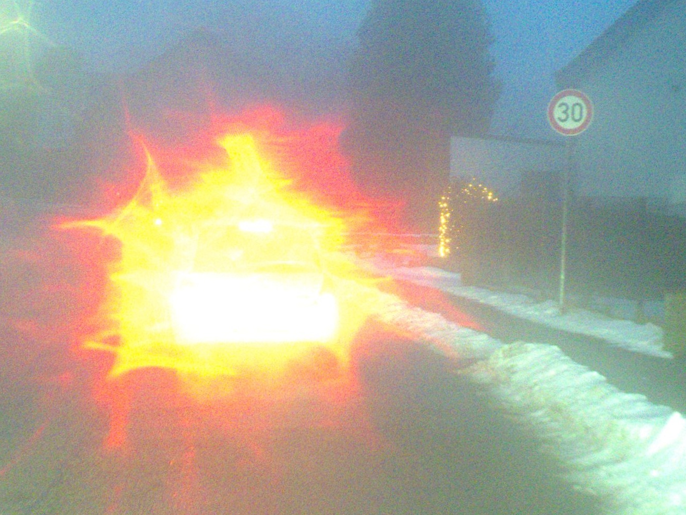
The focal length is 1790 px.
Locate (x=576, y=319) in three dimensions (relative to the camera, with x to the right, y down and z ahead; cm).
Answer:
(291, 77, 2226)

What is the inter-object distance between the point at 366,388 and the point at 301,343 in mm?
1054

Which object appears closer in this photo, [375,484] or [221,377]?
[375,484]

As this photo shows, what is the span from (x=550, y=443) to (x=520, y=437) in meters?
0.42

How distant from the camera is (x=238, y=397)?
15.9 m

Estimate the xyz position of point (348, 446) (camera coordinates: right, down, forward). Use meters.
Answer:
(0.03, 1.19, 11.38)

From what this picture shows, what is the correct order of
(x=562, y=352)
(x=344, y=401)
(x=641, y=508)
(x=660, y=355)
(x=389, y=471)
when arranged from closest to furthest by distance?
(x=641, y=508) → (x=389, y=471) → (x=344, y=401) → (x=562, y=352) → (x=660, y=355)

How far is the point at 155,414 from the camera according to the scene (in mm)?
13450

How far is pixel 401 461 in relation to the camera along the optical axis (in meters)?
10.9

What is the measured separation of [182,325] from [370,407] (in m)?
3.41

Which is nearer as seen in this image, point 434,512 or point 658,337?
point 434,512

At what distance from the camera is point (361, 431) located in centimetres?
1229

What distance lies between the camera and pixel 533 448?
11213 millimetres

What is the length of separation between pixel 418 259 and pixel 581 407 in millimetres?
26046

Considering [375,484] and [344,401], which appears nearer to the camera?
[375,484]

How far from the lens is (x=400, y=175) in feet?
181

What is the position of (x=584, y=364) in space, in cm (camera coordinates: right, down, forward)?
(190, 84, 1411)

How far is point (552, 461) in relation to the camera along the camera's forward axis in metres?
10.7

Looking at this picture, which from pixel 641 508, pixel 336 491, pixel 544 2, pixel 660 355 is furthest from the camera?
pixel 544 2

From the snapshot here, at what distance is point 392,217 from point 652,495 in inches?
1817

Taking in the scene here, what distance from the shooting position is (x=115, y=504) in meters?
9.31

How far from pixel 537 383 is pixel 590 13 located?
9.09m

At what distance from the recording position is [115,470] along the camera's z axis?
10531 mm
